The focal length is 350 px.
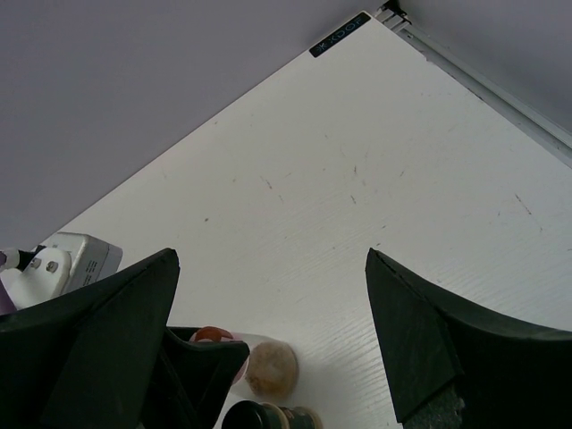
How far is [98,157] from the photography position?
2.100 ft

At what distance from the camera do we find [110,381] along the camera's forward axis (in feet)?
0.307

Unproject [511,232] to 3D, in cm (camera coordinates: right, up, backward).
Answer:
(21.2, -1.2, -32.5)

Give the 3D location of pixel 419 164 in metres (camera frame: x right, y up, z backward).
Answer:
(0.155, 0.065, -0.405)

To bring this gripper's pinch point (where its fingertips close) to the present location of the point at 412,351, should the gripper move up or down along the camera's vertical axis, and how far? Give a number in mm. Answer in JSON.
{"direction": "down", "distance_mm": 20}

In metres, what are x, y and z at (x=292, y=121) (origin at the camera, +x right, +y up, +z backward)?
(0.010, 0.151, -0.541)

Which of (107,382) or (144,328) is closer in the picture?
(107,382)

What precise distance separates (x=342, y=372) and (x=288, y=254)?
151 mm

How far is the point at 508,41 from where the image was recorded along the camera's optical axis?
40.2 cm

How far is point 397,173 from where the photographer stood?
41.3 centimetres

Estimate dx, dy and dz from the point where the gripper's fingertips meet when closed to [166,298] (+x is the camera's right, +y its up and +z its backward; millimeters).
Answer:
(-40, -14, 13)

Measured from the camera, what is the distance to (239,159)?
0.559 meters

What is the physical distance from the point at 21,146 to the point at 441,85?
65.8 centimetres

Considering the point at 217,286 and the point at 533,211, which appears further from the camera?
the point at 217,286

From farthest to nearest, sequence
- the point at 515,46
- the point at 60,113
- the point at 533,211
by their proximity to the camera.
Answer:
the point at 60,113
the point at 515,46
the point at 533,211

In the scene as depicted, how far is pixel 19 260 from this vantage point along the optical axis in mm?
190

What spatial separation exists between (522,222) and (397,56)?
30.3cm

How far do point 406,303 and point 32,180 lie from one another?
732mm

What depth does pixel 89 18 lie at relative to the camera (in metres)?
0.484

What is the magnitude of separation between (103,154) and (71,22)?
0.728 feet

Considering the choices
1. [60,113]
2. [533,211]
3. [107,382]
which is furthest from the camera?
[60,113]

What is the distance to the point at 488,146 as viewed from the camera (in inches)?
14.76

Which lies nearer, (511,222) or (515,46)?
(511,222)

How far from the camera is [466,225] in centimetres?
34.8

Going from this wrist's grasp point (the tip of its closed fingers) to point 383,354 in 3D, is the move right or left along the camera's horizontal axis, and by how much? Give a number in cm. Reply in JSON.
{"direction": "right", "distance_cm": 4.2}

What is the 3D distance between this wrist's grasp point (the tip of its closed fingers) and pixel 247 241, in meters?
0.327

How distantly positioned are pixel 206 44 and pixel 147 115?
0.528 feet
